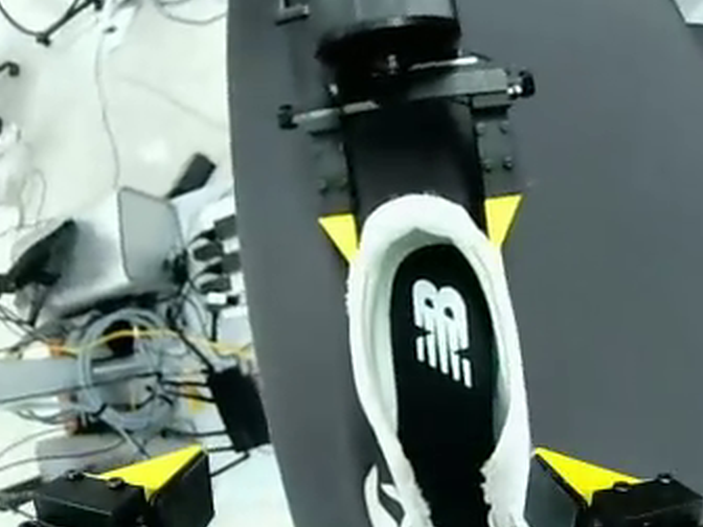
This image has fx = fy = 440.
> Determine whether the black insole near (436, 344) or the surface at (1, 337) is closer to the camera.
black insole near (436, 344)
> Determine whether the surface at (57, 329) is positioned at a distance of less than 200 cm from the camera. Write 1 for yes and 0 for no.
1
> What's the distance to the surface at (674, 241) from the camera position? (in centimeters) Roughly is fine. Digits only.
25
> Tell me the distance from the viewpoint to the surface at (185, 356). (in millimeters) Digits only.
985
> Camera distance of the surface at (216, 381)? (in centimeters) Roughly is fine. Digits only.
98
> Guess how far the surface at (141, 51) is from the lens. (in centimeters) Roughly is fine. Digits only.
132
